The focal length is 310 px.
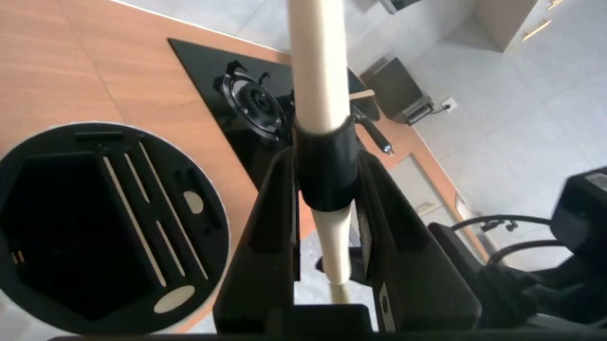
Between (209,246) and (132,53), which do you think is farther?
(132,53)

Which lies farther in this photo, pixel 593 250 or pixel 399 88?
pixel 399 88

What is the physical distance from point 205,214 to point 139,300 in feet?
0.238

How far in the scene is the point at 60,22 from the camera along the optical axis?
17.70 inches

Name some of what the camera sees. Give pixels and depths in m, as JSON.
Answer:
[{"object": "hob", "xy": [256, 95], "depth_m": 0.765}]

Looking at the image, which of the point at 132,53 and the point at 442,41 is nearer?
the point at 132,53

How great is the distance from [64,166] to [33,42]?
14.56 inches

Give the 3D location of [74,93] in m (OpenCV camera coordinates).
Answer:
(-0.313, -0.111, 0.411)

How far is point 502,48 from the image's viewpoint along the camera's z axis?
1696 millimetres

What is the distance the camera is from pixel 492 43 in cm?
173.0

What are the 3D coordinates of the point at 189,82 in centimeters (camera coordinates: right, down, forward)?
(-23.3, -18.6, 61.9)

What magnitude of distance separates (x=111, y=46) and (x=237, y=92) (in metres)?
0.273

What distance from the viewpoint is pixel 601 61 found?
4.998 ft

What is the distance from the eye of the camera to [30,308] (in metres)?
0.131

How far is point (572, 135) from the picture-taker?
1633 mm

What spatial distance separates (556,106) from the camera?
5.394 feet

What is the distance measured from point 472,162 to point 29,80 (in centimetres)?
198.9

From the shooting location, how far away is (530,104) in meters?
1.694
